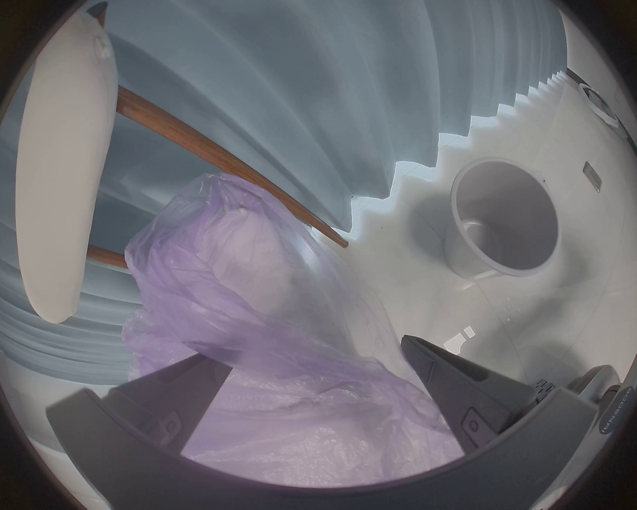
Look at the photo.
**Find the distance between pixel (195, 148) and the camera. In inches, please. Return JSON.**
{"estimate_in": 7.1}

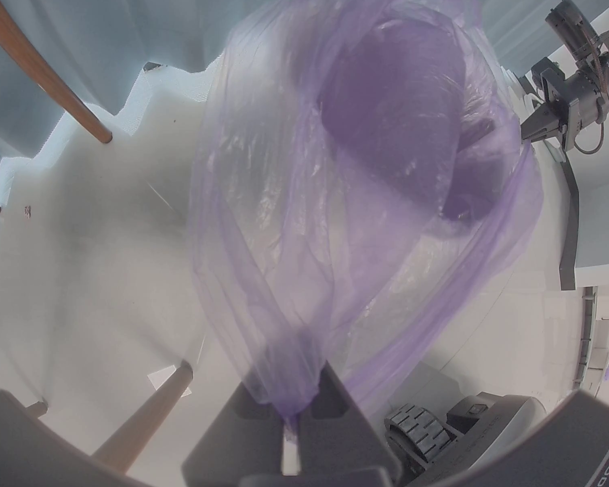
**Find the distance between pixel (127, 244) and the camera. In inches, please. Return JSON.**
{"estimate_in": 10.3}

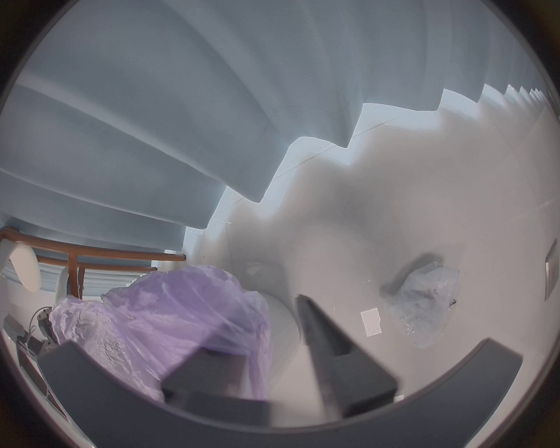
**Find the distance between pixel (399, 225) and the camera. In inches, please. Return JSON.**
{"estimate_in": 8.8}

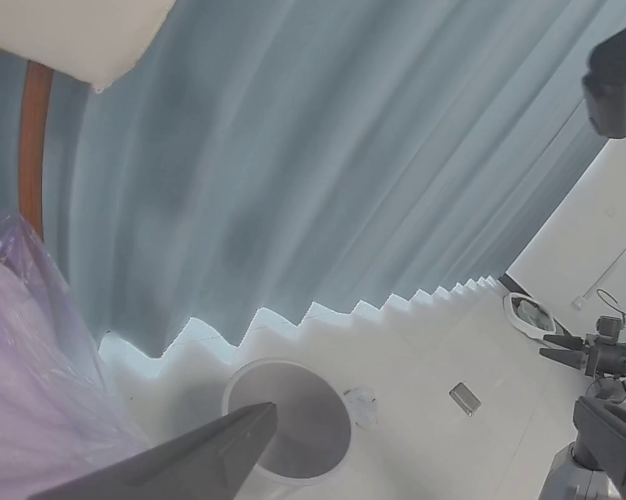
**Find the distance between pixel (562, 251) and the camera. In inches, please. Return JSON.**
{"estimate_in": 71.5}

